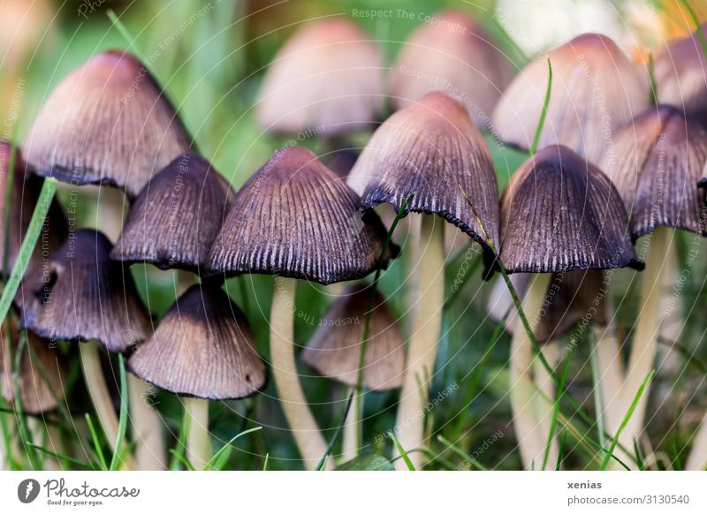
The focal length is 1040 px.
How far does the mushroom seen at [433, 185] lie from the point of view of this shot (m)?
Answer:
0.198 metres
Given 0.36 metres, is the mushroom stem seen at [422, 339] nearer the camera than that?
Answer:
yes
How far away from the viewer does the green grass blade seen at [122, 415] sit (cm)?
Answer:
22.3 centimetres
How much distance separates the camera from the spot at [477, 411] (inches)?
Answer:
10.2 inches
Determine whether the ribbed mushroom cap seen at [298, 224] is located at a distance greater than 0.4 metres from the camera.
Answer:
no
